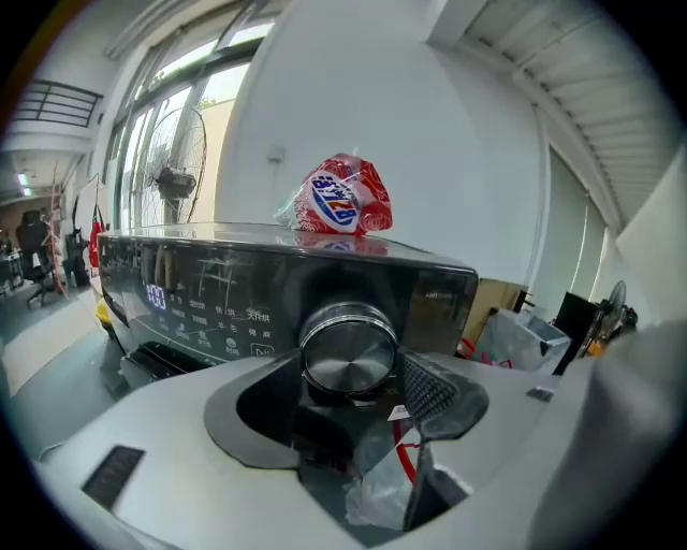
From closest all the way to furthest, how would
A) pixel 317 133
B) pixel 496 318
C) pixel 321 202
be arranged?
pixel 321 202 < pixel 317 133 < pixel 496 318

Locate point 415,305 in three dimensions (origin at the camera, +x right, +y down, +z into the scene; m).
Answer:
(0.047, 0.022, 0.107)

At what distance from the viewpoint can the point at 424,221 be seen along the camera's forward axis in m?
0.818

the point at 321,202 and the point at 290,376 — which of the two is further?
the point at 321,202

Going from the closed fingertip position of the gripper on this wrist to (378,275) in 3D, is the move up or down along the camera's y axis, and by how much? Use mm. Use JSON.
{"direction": "up", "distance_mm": 53}

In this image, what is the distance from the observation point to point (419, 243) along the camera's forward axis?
84.9 cm

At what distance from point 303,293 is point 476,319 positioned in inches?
51.97

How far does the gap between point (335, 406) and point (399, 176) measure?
0.940 m

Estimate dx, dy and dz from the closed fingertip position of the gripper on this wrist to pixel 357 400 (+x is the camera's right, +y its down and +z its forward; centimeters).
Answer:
(0.1, 6.6, 2.0)

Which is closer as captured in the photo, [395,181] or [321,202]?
[321,202]

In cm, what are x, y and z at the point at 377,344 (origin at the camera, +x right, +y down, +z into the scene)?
(2.0, 4.8, 10.4)

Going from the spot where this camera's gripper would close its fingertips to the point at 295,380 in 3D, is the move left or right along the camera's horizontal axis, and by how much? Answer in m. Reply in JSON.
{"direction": "left", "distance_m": 0.044}

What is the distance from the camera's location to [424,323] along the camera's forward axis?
11.2 cm

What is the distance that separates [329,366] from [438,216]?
95.6 centimetres

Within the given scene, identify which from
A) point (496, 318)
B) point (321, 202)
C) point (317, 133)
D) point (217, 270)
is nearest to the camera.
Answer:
point (217, 270)

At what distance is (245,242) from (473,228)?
1139 mm

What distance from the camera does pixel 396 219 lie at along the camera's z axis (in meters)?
0.816

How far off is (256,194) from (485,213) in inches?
53.87

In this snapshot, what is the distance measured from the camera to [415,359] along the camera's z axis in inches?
3.62

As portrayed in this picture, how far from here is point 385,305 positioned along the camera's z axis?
10.4 cm

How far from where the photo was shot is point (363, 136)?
695mm

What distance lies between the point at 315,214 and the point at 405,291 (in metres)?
0.284

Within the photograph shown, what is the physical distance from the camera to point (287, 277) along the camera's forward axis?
0.094 m

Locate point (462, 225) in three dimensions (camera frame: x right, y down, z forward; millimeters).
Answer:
(673, -291, 819)

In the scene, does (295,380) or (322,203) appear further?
(322,203)

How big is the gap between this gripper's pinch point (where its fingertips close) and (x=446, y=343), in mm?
76

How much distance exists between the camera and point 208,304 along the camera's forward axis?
9.4cm
